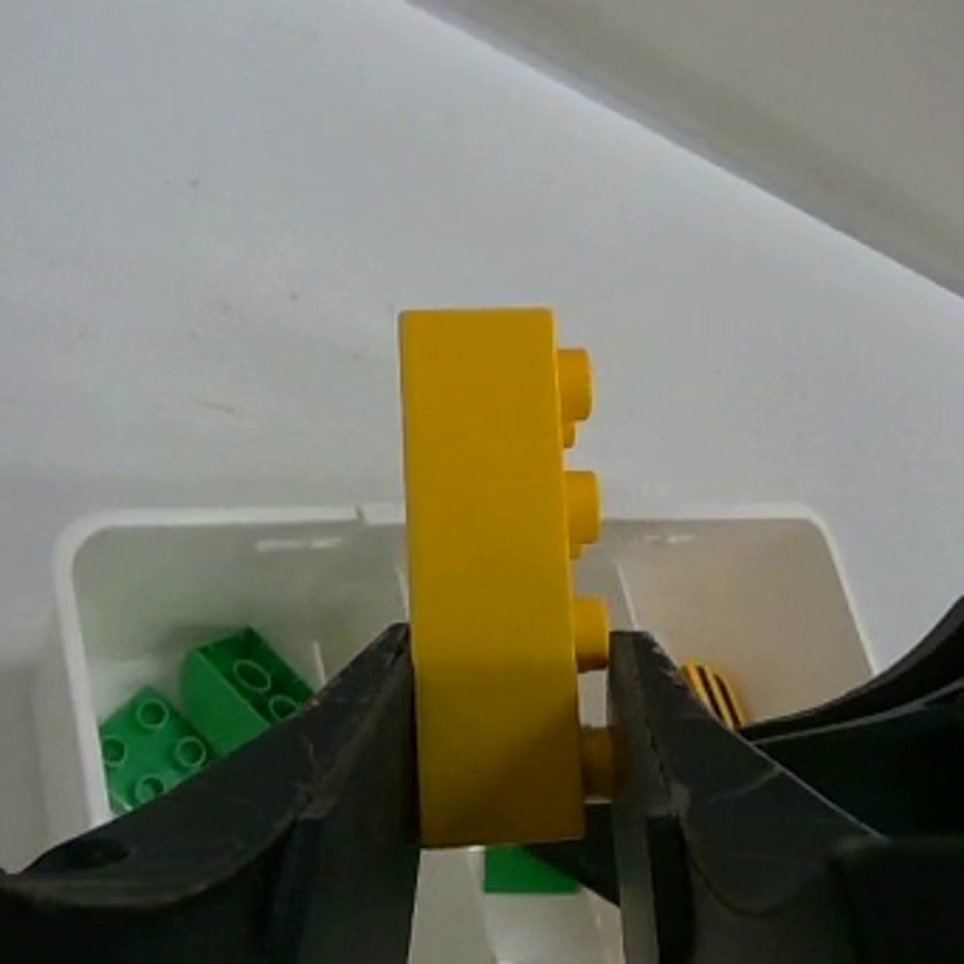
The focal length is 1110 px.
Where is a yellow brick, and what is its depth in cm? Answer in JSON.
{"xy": [486, 520], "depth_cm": 12.8}
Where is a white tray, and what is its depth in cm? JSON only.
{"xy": [125, 562], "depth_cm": 27.9}
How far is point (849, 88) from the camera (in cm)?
65.8
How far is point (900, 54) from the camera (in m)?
0.636
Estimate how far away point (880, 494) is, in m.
0.625
